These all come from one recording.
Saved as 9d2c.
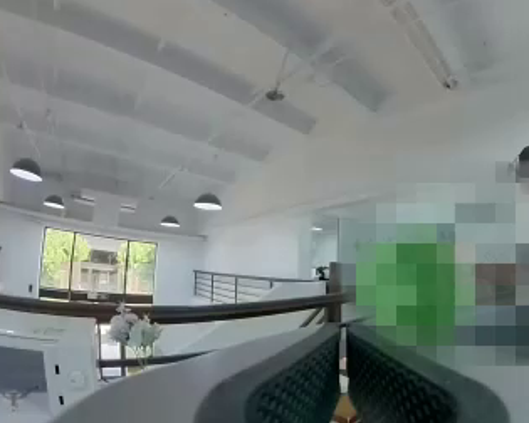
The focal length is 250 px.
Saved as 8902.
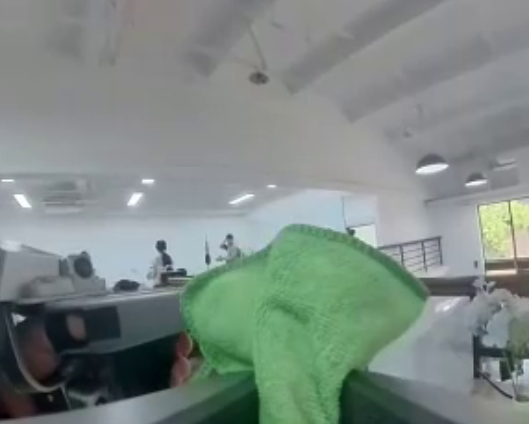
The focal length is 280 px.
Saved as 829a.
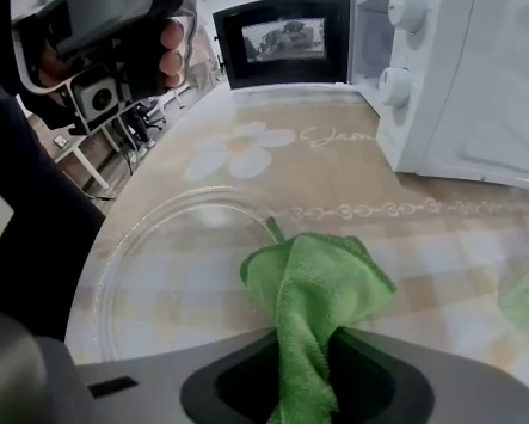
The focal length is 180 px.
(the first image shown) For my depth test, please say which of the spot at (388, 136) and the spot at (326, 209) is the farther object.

spot at (326, 209)

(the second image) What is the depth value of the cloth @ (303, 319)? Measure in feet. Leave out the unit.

0.3

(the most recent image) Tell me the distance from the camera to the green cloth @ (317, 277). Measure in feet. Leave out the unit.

0.3

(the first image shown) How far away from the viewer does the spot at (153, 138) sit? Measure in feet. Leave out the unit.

14.8

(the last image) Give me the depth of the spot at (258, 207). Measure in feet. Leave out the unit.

0.6

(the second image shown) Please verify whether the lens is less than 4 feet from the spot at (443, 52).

Nope

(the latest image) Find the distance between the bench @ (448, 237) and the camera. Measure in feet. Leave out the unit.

0.4

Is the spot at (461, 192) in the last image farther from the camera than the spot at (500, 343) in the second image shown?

Nope

